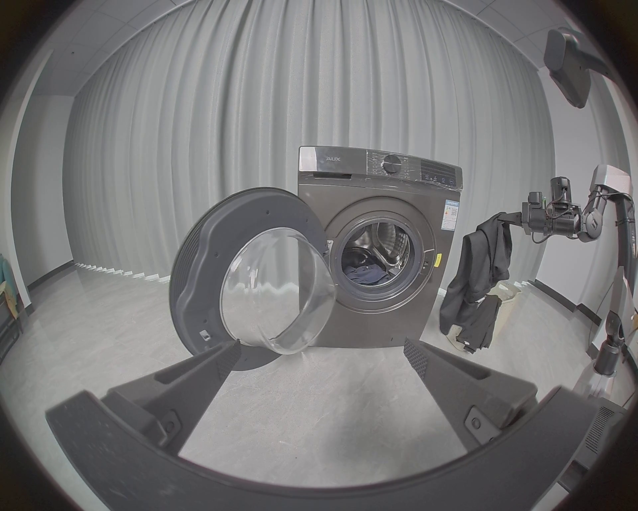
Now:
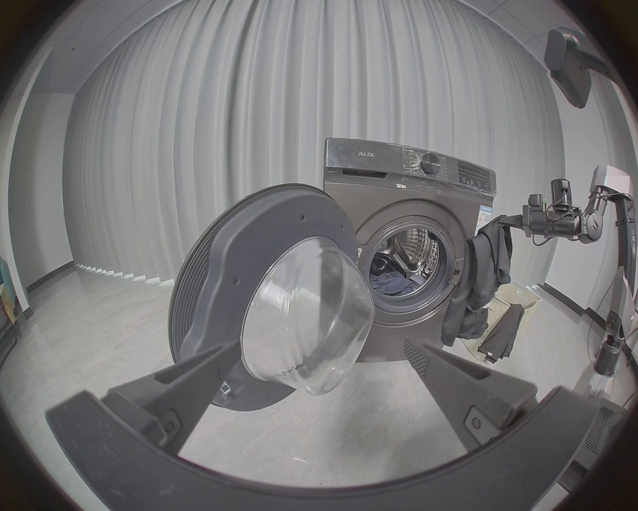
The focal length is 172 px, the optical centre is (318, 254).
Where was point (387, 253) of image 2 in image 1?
[366, 247]
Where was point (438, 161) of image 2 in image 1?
[399, 161]
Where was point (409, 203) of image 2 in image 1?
[374, 199]
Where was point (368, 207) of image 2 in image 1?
[336, 204]
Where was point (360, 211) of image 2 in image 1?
[329, 208]
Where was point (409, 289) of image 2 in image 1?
[385, 279]
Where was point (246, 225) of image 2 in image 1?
[223, 217]
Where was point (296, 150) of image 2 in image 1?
[283, 154]
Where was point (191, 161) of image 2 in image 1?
[187, 165]
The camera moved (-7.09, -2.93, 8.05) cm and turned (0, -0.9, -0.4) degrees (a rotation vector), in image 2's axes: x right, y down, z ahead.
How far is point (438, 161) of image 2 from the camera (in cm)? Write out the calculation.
Same point in image 1: (399, 161)
Lens distortion: too large to triangulate
Estimated depth ≈ 38.9 cm
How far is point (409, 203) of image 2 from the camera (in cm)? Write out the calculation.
Same point in image 1: (374, 199)
Lens distortion: too large to triangulate
Estimated depth ≈ 45.7 cm
